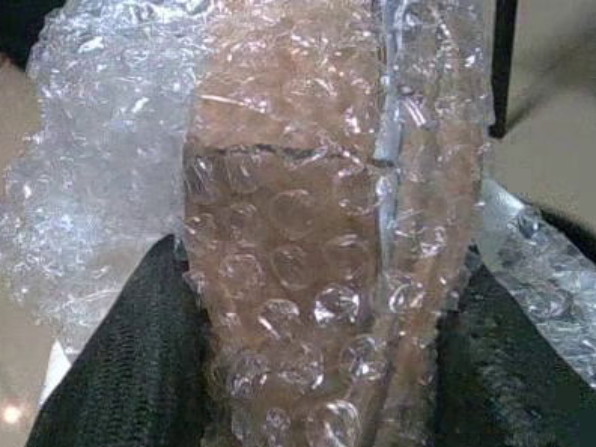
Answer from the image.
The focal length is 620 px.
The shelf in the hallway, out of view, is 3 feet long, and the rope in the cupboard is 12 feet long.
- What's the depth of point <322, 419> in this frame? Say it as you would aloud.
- Seventy-two millimetres
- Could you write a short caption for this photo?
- A gripper's dark fingers close in on a brown package covered in bubble wrap.
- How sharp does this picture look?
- Slightly soft and grainy
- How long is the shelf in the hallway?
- The shelf in the hallway is 3 feet long.
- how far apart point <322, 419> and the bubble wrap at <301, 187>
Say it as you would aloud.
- Twenty-seven millimetres
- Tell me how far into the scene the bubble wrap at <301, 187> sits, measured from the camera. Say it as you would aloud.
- Seventy-three millimetres
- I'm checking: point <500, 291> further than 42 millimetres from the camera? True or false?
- True
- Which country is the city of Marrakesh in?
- Morocco
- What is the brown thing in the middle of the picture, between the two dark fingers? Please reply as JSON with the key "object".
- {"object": "a brown, box-like item wrapped in clear plastic"}
